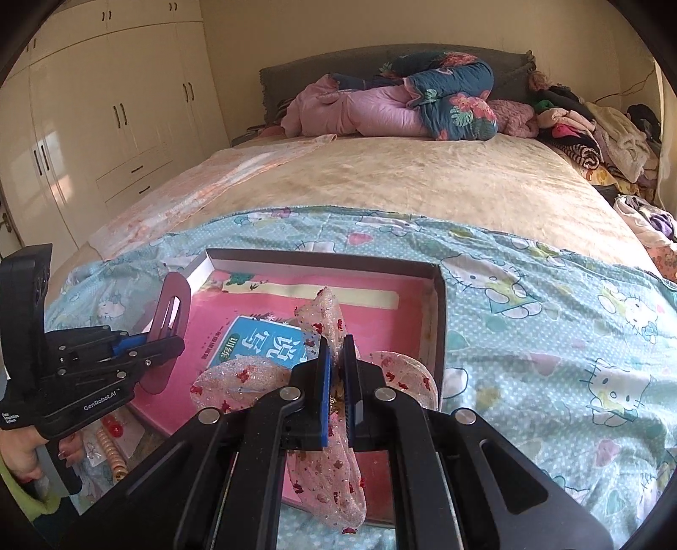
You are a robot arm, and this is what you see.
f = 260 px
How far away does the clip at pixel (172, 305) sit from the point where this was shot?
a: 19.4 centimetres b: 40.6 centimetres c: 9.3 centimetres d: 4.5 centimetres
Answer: a: 19.4 centimetres
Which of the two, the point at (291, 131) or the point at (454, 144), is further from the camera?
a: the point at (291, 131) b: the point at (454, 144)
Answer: a: the point at (291, 131)
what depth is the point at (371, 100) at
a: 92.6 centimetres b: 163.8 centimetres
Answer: a: 92.6 centimetres
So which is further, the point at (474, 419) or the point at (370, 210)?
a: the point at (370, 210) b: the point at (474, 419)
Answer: a: the point at (370, 210)
